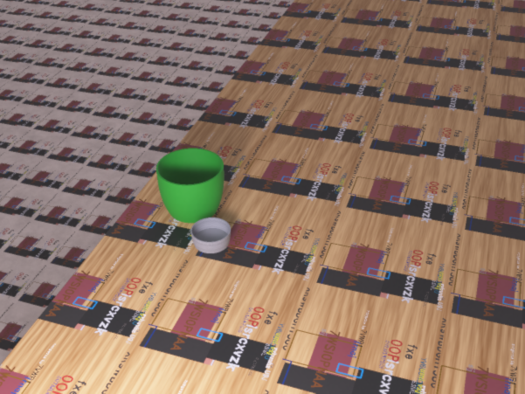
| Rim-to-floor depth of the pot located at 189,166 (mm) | 76 |
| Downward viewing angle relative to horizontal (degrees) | 36 |
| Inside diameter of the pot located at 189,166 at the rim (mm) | 98 |
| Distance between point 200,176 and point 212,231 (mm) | 117 |
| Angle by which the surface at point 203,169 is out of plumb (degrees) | 6 |
